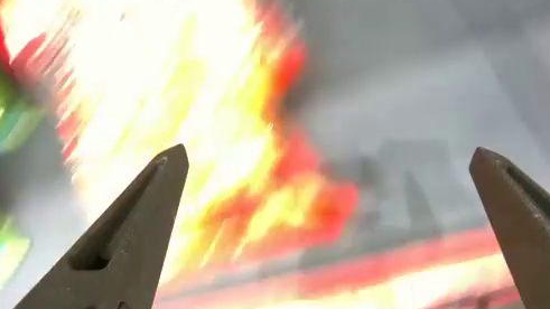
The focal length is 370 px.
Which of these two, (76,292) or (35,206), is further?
(35,206)

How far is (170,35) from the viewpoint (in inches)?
8.85

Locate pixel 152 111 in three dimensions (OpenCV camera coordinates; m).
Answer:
(-0.073, -0.025, 0.232)

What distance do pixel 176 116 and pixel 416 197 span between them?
161 mm

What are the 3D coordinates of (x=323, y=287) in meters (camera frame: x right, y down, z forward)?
(0.032, 0.088, 0.237)

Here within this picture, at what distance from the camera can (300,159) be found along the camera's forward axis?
0.244 meters

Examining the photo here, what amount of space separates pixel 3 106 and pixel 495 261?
17.60 inches

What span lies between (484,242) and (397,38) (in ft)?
0.556

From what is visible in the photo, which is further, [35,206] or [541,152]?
[35,206]

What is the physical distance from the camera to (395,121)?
26.5cm

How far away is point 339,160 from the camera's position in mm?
266

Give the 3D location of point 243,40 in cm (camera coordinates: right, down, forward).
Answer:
(-1.7, -6.5, 22.1)

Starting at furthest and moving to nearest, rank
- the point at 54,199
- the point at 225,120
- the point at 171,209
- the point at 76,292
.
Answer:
the point at 54,199, the point at 225,120, the point at 171,209, the point at 76,292

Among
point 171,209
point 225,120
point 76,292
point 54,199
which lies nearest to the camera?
point 76,292

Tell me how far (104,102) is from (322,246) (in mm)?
167

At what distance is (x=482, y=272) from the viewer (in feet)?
0.729

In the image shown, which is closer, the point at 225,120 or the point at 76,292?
the point at 76,292

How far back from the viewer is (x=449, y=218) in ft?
0.737

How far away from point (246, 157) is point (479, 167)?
5.33 inches

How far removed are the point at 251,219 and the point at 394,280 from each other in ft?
0.334

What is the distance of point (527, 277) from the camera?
8.8 cm

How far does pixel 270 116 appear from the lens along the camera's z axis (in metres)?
0.228

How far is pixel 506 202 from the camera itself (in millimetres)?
97
